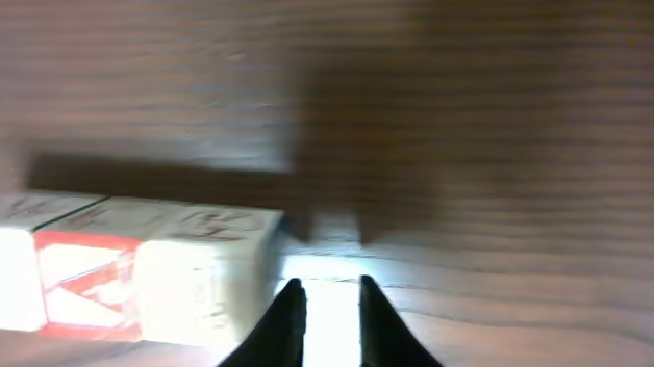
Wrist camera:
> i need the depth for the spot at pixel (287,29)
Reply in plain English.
About 3.9 in.
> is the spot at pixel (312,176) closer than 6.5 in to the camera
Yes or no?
Yes.
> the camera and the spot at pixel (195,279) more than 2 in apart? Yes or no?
Yes.
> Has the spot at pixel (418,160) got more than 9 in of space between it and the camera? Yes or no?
No.
